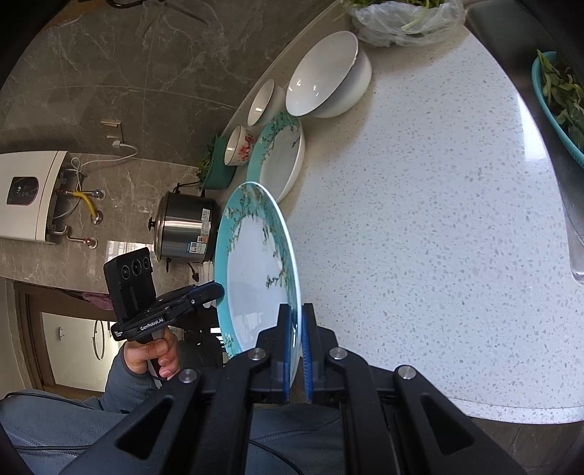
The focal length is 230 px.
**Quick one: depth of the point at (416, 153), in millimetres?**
I'd estimate 170 millimetres.

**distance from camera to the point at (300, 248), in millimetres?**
I'd estimate 315 millimetres.

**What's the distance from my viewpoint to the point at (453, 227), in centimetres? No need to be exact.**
Roughly 14 centimetres.

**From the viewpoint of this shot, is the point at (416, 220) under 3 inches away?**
No

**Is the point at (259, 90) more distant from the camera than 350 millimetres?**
Yes

